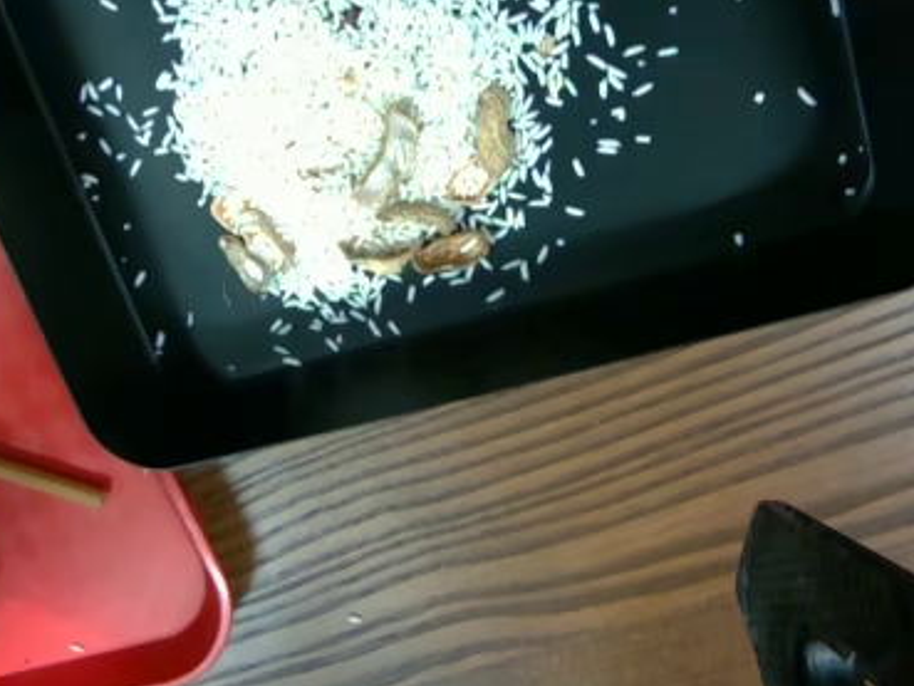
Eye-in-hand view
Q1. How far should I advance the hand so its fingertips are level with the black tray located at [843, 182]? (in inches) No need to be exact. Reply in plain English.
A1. Along the gripper's pointing direction, the black tray lies ahead of the fingertips by 6 in.

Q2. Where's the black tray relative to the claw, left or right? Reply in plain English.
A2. Relative to the end effector, the black tray falls on the right.

